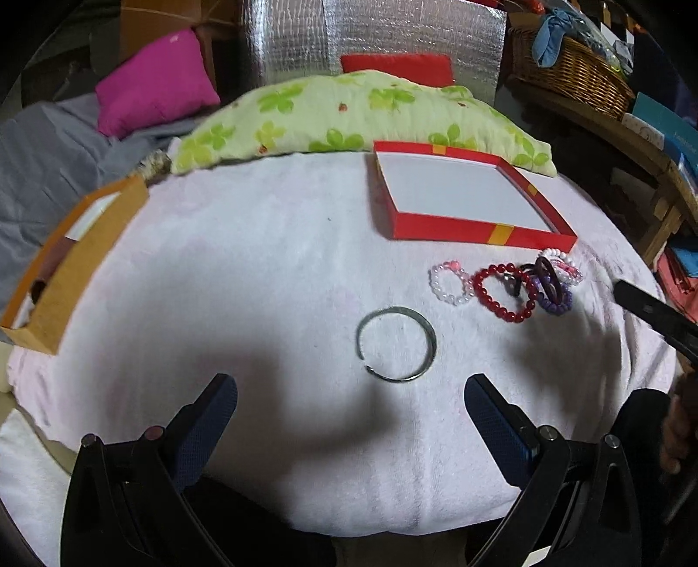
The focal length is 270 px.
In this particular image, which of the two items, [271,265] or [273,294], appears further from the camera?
[271,265]

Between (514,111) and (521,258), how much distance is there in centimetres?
105.5

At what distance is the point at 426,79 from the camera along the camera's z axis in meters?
0.701

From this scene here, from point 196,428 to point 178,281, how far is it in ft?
0.735

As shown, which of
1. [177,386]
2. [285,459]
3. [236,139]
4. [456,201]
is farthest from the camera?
[236,139]

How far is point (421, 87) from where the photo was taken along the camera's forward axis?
0.585 m

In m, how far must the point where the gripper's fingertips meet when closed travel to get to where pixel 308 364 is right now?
0.070

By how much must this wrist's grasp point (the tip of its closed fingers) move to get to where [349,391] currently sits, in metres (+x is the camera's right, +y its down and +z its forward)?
(0.000, 0.031, 0.050)

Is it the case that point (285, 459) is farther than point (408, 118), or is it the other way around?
point (408, 118)

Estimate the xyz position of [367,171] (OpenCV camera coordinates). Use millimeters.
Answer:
(30, -205, 396)

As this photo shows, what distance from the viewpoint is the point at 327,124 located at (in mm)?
422

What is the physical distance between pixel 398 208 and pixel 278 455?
28.8cm

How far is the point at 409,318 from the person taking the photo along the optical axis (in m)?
0.217

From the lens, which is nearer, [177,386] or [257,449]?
[257,449]

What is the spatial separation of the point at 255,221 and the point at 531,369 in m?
0.331

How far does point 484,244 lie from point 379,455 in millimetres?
247

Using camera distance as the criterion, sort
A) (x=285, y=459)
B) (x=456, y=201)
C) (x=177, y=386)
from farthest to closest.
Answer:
(x=456, y=201)
(x=177, y=386)
(x=285, y=459)

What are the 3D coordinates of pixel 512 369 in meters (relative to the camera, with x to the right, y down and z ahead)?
(0.134, 0.058, 0.185)

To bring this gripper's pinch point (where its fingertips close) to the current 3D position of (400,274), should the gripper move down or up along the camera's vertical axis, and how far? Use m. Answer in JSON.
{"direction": "up", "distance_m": 0.058}

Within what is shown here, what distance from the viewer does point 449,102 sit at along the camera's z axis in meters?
0.424

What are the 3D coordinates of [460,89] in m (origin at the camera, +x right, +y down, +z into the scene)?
(0.352, -0.659, 0.591)

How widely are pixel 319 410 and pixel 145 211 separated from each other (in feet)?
1.515

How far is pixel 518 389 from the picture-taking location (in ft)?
0.571

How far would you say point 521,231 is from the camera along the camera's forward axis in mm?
256

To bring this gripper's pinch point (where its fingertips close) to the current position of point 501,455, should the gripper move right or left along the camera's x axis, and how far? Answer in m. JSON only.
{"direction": "right", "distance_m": 0.052}

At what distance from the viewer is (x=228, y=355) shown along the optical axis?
0.194 metres

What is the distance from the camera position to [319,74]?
760 mm
